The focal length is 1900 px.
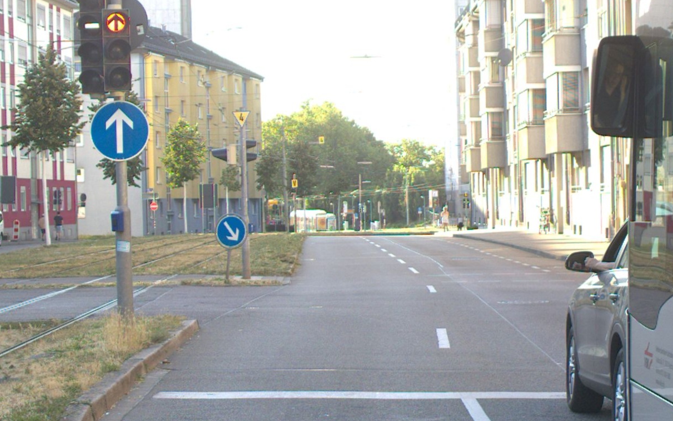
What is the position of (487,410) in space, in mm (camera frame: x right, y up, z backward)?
(1161, -1528, -14635)

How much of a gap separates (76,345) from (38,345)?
71 cm

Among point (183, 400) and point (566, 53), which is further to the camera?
point (566, 53)

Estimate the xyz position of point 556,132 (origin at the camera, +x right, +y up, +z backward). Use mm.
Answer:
(8626, 3050, -74812)

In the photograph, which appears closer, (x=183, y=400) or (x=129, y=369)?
(x=183, y=400)

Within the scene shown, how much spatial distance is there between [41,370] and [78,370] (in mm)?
646

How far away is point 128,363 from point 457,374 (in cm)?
304

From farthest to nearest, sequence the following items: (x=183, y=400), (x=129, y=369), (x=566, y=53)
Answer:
(x=566, y=53) > (x=129, y=369) > (x=183, y=400)

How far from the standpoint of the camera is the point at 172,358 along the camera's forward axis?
1854 cm

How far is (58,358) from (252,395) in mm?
3433

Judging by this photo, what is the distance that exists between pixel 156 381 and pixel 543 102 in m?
59.6

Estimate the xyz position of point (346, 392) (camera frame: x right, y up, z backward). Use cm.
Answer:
(8, -151, -1584)

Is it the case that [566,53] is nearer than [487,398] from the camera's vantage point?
No

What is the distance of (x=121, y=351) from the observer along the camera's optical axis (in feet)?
60.8

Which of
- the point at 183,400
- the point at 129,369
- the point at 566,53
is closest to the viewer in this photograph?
the point at 183,400

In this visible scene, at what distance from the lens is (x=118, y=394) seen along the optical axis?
47.6 feet

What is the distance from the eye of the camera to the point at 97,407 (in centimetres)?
1359

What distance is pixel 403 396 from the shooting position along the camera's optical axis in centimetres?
1554

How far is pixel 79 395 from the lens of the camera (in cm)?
1437

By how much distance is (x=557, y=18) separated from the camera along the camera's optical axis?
7497 centimetres

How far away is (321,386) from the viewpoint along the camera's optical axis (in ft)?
53.6

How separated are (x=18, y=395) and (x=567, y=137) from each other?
5341 cm

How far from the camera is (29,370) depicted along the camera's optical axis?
17.3 metres
